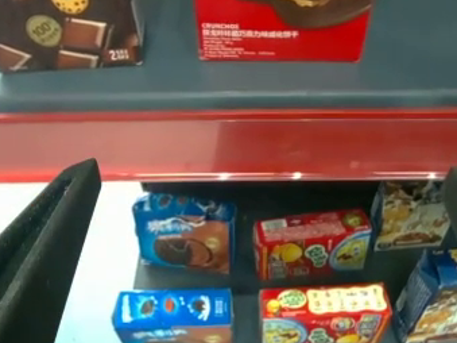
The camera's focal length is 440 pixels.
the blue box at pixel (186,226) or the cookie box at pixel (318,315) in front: the cookie box
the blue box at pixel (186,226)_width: 13 cm
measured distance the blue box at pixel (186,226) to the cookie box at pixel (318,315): 20 cm
